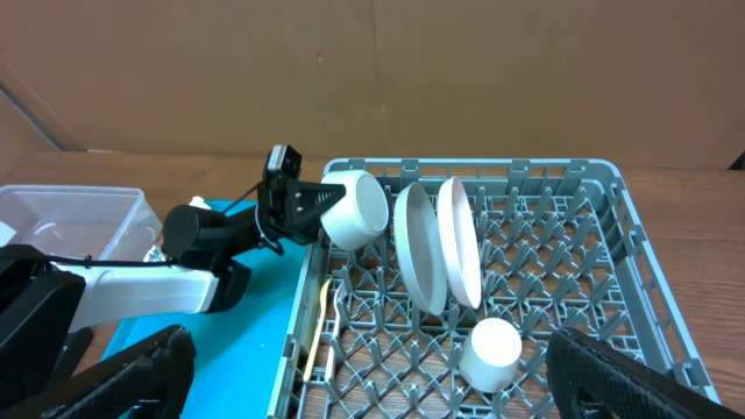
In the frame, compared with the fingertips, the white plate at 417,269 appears higher.
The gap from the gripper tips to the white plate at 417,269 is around 0.404 m.
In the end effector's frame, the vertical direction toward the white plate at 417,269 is down.
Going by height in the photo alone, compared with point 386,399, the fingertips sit higher.
